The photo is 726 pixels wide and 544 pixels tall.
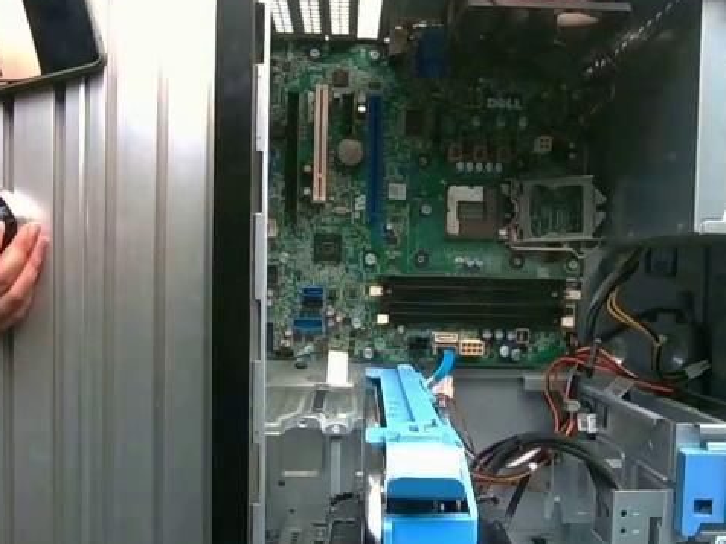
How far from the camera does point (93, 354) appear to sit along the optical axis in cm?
47.1

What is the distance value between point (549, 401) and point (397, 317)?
13.3cm

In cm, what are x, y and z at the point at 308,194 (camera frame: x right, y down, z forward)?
(-4.0, -5.7, 45.5)

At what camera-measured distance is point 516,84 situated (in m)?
0.465

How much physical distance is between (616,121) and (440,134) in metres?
0.126

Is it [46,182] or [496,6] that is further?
[46,182]

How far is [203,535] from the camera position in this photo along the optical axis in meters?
0.471

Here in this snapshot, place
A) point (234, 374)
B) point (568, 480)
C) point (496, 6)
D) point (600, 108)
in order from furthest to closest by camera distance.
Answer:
point (600, 108) > point (568, 480) > point (496, 6) > point (234, 374)

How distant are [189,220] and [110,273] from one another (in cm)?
7.6

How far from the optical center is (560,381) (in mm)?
465

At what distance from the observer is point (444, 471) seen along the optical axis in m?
0.140

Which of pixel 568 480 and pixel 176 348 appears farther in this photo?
pixel 176 348

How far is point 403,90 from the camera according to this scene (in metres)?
0.464

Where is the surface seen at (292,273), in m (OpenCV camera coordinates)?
(-0.054, 0.002, 0.460)

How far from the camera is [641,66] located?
1.298 feet

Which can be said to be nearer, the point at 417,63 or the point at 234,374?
the point at 234,374

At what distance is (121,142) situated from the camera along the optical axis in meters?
0.475

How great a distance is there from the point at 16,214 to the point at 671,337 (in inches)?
20.44

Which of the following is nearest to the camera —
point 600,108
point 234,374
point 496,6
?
point 234,374

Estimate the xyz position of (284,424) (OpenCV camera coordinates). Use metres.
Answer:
(-0.044, 0.086, 0.335)

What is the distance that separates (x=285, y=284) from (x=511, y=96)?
0.732 feet

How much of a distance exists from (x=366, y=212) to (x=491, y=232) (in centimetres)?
9.7

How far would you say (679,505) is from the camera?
1.039 ft
